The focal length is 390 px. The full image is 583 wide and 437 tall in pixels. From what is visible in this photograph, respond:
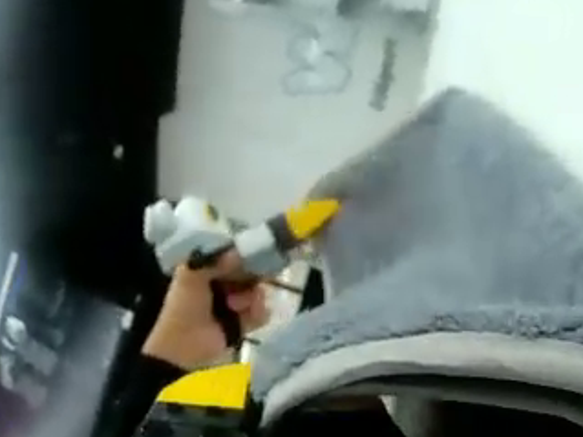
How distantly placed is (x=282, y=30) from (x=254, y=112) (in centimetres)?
67.2

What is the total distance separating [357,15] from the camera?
2.394 meters

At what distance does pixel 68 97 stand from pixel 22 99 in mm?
355

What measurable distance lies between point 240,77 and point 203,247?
272.4cm

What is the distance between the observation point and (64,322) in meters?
0.677

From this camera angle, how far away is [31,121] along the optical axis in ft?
6.006

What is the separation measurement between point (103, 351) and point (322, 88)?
8.020 feet

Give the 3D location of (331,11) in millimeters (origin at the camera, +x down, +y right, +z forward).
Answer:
(-1141, 242, 1940)

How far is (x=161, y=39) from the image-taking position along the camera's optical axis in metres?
2.641

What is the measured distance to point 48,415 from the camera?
2.097 ft

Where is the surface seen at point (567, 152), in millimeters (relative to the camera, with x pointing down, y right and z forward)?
(-25, 118, 134)

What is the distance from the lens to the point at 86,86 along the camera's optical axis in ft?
7.076

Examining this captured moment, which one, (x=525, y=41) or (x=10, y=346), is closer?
(x=525, y=41)

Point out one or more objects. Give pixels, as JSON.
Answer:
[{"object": "towel", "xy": [483, 255]}]

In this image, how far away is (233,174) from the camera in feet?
10.287

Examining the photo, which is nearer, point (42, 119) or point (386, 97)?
point (42, 119)

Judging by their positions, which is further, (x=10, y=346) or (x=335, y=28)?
(x=335, y=28)

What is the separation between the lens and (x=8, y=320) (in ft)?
2.248
